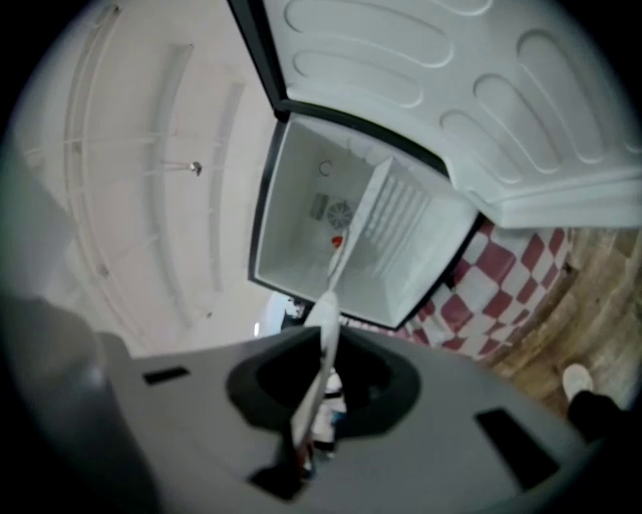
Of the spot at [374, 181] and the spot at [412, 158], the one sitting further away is the spot at [374, 181].
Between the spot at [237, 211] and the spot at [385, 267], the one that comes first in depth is the spot at [385, 267].
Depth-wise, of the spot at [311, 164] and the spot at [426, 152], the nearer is the spot at [426, 152].
